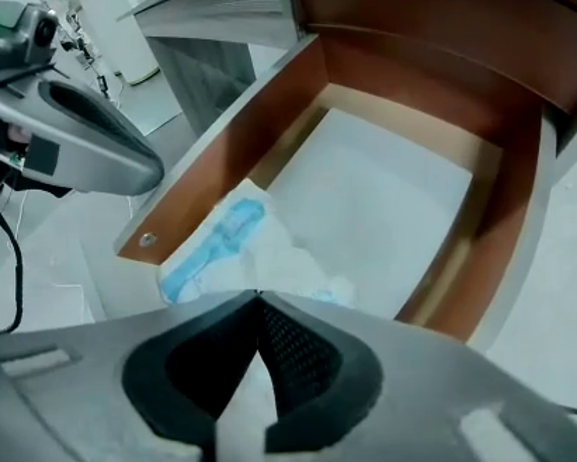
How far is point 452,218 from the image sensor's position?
0.119 metres

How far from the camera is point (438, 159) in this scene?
12.8 centimetres

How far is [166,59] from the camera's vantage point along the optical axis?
45.3 centimetres

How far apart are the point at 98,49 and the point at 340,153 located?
1764mm

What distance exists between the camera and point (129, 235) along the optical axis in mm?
124

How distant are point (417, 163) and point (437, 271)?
71 millimetres

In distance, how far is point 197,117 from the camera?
69.3 cm

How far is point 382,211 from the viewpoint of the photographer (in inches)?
5.17

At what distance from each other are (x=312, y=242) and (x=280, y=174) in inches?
2.20

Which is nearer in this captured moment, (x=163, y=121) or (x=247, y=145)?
(x=247, y=145)

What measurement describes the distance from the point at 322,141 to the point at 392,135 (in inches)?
2.08

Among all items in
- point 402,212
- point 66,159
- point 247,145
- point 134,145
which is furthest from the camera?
point 247,145

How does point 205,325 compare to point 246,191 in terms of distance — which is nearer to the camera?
point 205,325

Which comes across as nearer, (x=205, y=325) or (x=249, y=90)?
(x=205, y=325)

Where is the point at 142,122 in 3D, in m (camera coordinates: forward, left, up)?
(0.729, 0.650, 0.463)

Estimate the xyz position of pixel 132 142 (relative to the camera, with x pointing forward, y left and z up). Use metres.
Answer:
(0.102, 0.096, 0.051)

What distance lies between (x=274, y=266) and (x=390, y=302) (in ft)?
0.237

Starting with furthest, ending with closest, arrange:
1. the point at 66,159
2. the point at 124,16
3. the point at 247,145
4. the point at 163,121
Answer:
1. the point at 163,121
2. the point at 124,16
3. the point at 247,145
4. the point at 66,159

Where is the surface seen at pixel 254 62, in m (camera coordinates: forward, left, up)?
(0.668, 0.121, 0.664)

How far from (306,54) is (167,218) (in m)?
0.170

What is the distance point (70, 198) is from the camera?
2.522 feet

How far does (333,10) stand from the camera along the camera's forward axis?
10.3 centimetres

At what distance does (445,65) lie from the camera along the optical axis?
3.97 inches
